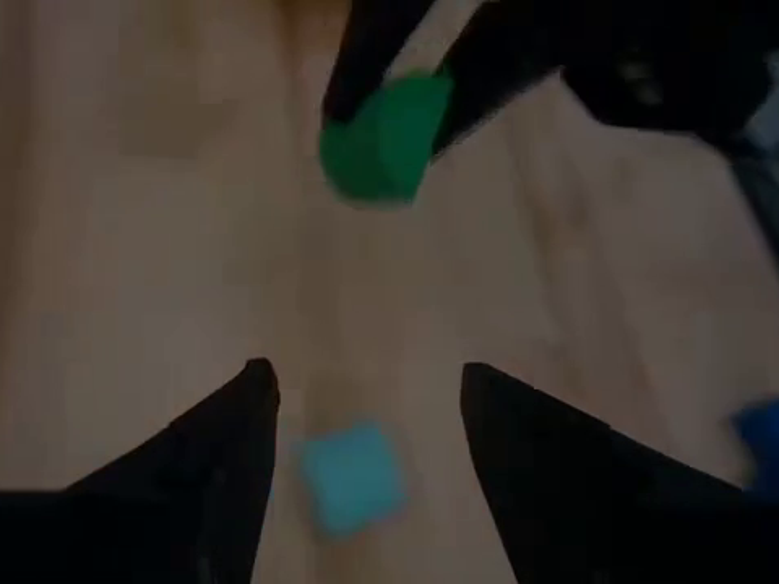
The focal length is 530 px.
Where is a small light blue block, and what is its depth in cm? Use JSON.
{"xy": [349, 463], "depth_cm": 18.5}
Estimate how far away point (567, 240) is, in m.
0.293
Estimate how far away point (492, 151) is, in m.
0.304
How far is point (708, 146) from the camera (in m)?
0.384
